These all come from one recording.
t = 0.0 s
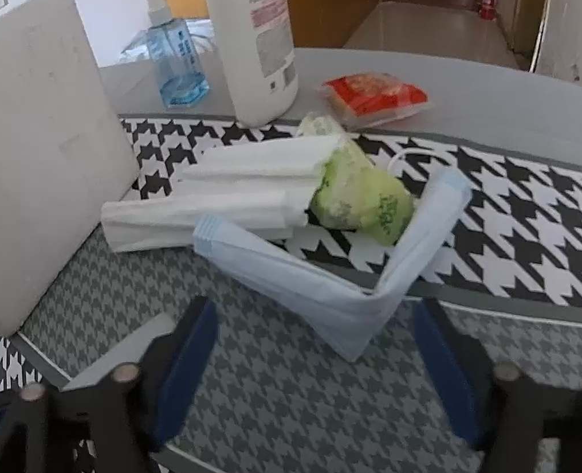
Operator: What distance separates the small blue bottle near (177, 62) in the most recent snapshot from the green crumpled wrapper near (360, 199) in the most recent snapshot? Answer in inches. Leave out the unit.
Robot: 9.4
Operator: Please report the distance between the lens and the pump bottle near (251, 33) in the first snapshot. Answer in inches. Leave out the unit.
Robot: 8.4
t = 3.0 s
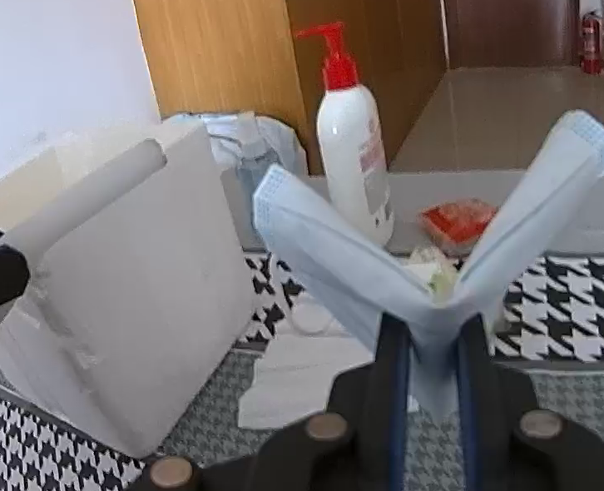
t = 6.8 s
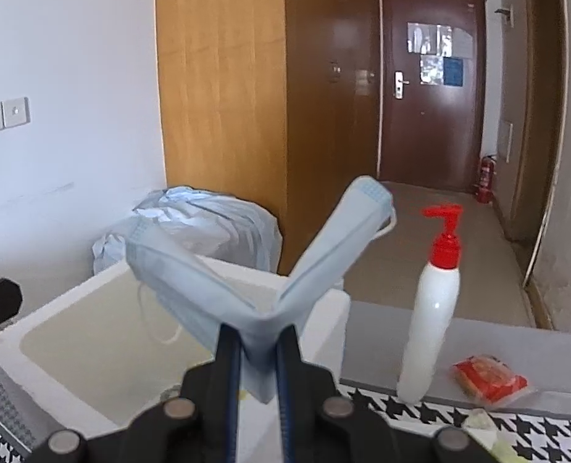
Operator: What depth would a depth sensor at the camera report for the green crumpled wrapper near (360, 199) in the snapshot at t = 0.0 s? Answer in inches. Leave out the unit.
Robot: 6.6
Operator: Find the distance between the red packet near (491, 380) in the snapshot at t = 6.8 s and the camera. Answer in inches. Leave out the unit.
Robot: 13.2
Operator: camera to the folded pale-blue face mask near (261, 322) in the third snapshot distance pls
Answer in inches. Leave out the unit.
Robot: 4.2
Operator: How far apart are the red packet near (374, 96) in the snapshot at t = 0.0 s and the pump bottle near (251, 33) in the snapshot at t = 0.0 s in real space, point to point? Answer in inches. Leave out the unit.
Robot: 3.9
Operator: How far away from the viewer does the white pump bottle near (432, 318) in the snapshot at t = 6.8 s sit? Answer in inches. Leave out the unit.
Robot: 12.1
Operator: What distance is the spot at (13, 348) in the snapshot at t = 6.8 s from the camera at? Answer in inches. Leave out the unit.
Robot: 6.9
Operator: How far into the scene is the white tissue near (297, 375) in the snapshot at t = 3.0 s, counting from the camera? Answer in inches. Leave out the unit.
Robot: 13.5
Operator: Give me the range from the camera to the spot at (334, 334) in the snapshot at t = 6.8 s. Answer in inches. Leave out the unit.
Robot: 8.7
